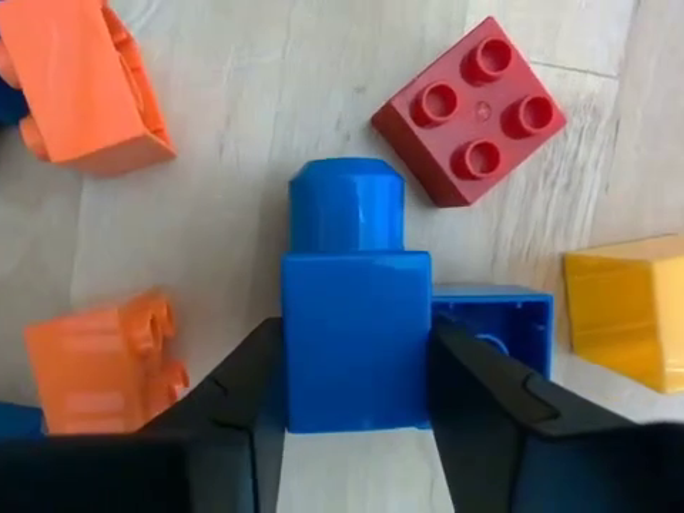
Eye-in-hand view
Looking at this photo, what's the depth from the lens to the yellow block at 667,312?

10.6 cm

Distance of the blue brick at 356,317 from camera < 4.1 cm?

no

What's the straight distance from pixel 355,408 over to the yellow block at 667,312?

7.2 cm

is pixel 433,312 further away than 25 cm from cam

no

